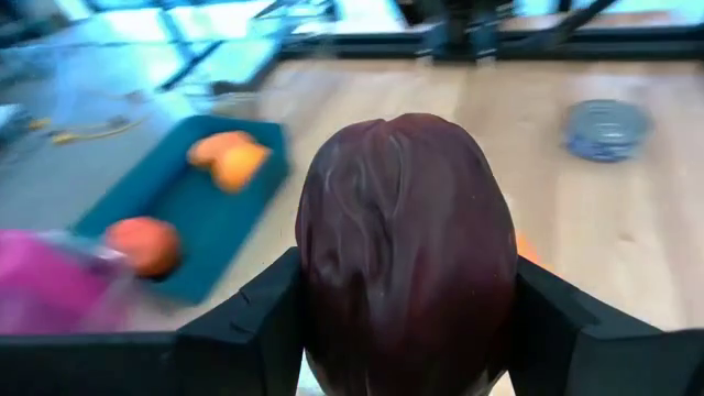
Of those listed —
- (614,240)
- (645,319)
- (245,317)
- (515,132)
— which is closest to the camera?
(245,317)

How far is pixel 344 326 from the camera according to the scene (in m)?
0.08

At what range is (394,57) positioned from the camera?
695 mm

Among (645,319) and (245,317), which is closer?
(245,317)

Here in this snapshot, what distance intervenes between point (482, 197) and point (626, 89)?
0.62 m

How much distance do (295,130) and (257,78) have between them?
0.20 m

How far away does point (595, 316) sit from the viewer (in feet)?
0.21

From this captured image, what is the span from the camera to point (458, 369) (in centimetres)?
7.8

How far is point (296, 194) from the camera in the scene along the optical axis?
1.601ft

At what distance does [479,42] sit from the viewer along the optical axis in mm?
632

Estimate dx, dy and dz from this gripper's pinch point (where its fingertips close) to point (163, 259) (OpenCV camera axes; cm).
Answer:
(-22.0, 4.4, 27.7)

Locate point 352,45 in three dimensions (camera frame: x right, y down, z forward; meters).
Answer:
(-0.006, -0.319, 0.726)

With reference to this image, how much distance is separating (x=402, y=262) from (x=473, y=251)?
0.054ft

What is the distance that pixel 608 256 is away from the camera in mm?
366

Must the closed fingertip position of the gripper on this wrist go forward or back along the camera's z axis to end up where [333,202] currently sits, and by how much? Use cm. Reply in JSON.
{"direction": "back", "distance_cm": 2.5}

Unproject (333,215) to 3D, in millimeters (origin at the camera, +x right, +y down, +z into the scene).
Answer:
(-5, 3, 84)

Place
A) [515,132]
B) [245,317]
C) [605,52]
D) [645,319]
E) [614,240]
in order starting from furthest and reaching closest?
[605,52], [515,132], [614,240], [645,319], [245,317]

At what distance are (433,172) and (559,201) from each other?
40.8cm

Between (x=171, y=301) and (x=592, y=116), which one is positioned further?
(x=592, y=116)

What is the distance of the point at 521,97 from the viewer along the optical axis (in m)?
0.56

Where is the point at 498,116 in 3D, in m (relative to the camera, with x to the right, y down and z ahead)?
(0.218, -0.130, 0.539)

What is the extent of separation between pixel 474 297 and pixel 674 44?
73.9 cm

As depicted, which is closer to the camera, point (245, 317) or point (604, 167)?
point (245, 317)

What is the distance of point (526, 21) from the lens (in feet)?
2.21

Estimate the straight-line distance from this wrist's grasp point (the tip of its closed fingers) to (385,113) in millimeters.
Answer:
501

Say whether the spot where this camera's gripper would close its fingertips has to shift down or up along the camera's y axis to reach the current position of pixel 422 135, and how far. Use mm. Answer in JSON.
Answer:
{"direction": "up", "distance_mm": 35}

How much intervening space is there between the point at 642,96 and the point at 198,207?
0.67m
